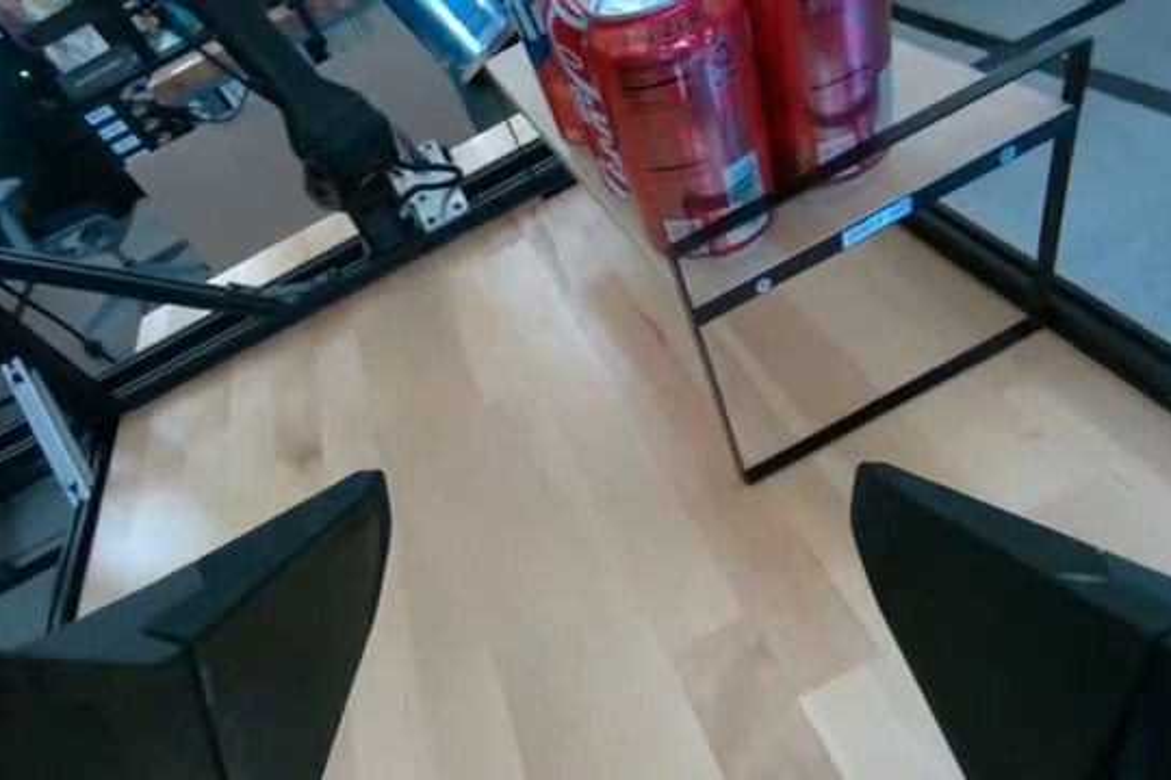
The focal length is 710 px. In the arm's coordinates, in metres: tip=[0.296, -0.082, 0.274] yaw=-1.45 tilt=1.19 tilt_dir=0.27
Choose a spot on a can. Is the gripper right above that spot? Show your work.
Can: at (666, 44)
Going straight down, the gripper lands: below the picture
Gap right in the picture ≈ 0.032 m
Gap up in the picture ≈ 0.211 m
Picture right, in the arm's axes = (cos(yaw), sin(yaw)) = (cos(-1.45), sin(-1.45)) = (0.121, -0.993)
Picture up, in the arm's axes = (-sin(yaw), cos(yaw)) = (0.993, 0.121)
Move = gap right × picture right + gap up × picture up = 0.032 × (0.121, -0.993) + 0.211 × (0.993, 0.121) = (0.213, -0.006) m
Target = tip + move = (0.296, -0.082) + (0.213, -0.006) = (0.509, -0.088) m
Length of the move = √(0.213² + (-0.006)²) = 0.213 m
Lined up (within 0.02 m)? 0.213 ≥ 0.02, so no
